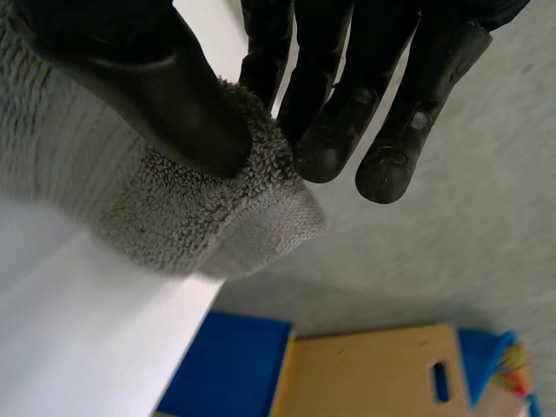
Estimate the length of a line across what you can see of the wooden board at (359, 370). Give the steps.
Real size ≈ 43.2 cm
Edges: (285, 370), (461, 370)
Apparent size = 461 - 285 = 176 px
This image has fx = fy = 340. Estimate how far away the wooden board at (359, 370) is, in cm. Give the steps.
Depth = focal length · real size / apparent size = 340 · 43.2 / 176 = 83.5 cm
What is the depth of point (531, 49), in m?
0.505
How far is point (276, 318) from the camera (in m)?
0.990
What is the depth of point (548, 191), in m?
0.605
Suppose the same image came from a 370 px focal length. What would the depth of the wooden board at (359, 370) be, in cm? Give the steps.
Depth = focal length · real size / apparent size = 370 · 43.2 / 176 = 90.8 cm
